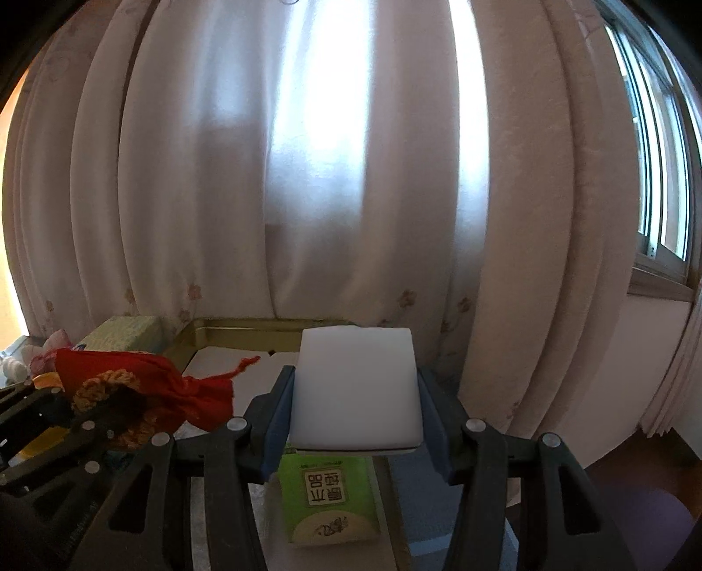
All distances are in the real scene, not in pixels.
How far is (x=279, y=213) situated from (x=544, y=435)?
0.257m

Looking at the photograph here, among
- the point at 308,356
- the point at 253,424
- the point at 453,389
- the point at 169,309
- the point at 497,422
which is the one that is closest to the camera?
the point at 253,424

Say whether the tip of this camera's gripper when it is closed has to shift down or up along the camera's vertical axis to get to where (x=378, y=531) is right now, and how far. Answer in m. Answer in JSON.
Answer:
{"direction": "down", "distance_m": 0.083}

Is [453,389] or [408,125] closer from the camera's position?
[408,125]

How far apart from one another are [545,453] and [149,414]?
17.1 cm

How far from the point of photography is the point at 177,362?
240 millimetres

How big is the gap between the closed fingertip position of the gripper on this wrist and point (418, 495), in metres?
0.114

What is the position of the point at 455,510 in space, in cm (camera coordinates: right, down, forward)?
(7.1, 14.5, 13.9)

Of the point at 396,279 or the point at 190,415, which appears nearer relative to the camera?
the point at 190,415

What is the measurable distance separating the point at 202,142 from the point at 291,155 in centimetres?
9.4

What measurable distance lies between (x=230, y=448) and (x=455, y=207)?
25.8cm

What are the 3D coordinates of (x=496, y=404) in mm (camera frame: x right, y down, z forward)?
(115, 82, 186)

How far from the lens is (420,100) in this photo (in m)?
0.190

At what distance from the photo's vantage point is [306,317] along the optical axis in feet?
0.979

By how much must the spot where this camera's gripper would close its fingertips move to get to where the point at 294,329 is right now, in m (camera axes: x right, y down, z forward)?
(-0.070, -0.006, 0.175)

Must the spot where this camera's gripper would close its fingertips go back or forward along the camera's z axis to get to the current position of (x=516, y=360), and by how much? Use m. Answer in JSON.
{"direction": "forward", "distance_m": 0.044}

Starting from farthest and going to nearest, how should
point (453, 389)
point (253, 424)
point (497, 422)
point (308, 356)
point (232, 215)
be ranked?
point (453, 389)
point (232, 215)
point (497, 422)
point (308, 356)
point (253, 424)

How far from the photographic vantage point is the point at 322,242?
25.8 cm

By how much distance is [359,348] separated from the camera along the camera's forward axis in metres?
0.114

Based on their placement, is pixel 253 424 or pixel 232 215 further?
pixel 232 215

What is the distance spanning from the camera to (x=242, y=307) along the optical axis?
284 mm

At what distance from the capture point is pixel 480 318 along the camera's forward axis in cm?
20.5

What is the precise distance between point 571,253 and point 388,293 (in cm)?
17.7

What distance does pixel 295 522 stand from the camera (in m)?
0.104

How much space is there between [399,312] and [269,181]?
0.185 metres

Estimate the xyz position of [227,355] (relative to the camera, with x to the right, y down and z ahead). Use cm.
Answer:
(-15.1, 6.1, 29.1)

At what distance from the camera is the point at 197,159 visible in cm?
20.4
